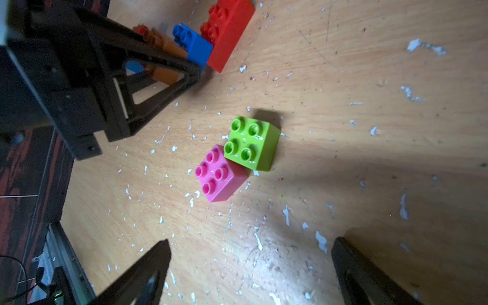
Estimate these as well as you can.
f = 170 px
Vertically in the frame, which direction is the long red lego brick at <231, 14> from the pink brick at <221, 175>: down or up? up
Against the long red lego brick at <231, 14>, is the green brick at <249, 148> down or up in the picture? down
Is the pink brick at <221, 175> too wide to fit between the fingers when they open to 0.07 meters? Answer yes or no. No
